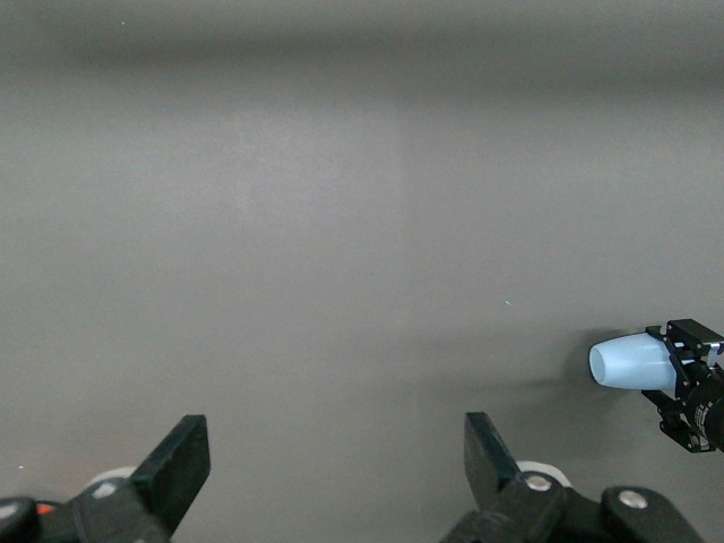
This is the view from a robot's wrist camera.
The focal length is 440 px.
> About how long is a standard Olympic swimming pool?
A standard Olympic swimming pool is 50 metres long.
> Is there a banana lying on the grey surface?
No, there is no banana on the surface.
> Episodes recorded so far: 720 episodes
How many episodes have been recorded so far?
720 episodes have been recorded so far.
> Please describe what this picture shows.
A mostly bare grey surface is seen from a gripper's camera, with two dark fingers at the bottom edge and another black gripper holding a light blue cup at the right.
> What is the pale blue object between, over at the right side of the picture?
The pale blue cup is between the jaws of a black robot gripper.
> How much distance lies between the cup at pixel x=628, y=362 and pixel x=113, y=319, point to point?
about 67.7 cm
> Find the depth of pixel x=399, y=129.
about 57.3 cm
